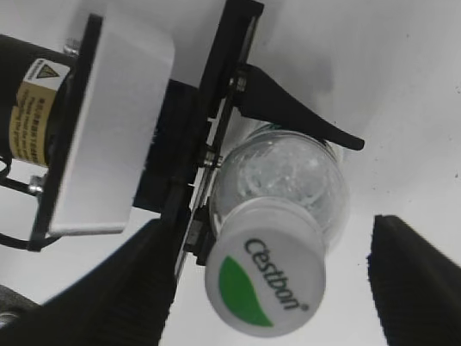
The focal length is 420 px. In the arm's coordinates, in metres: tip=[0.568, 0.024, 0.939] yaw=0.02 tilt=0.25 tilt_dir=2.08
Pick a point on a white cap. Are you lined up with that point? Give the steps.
White cap: pixel (264, 281)
Spot straight below the gripper: (273, 249)
Gap right in the picture ≈ 0.000 m
Gap up in the picture ≈ -0.003 m
Picture right, in the arm's axes = (cos(yaw), sin(yaw)) = (cos(0.02), sin(0.02)) = (1.000, 0.020)
Picture up, in the arm's axes = (-sin(yaw), cos(yaw)) = (-0.020, 1.000)
Move = gap right * picture right + gap up * picture up = 0.000 * (1.000, 0.020) + (-0.003) * (-0.020, 1.000) = (0.000, -0.003) m
Target = tip + move = (0.568, 0.024) + (0.000, -0.003) = (0.568, 0.021) m
Distance to move = sqrt(0.000^2 + (-0.003)^2) = 0.003 m
Lined up (within 0.02 m)? 0.003 < 0.02, so yes
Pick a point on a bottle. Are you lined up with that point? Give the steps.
Bottle: pixel (268, 247)
Spot straight below the gripper: (273, 249)
Gap right in the picture ≈ 0.000 m
Gap up in the picture ≈ 0.006 m
Picture right, in the arm's axes = (cos(yaw), sin(yaw)) = (cos(0.02), sin(0.02)) = (1.000, 0.020)
Picture up, in the arm's axes = (-sin(yaw), cos(yaw)) = (-0.020, 1.000)
Move = gap right * picture right + gap up * picture up = 0.000 * (1.000, 0.020) + 0.006 * (-0.020, 1.000) = (0.000, 0.006) m
Target = tip + move = (0.568, 0.024) + (0.000, 0.006) = (0.568, 0.030) m
Distance to move = sqrt(0.000^2 + 0.006^2) = 0.006 m
Lined up (within 0.02 m)? 0.006 < 0.02, so yes
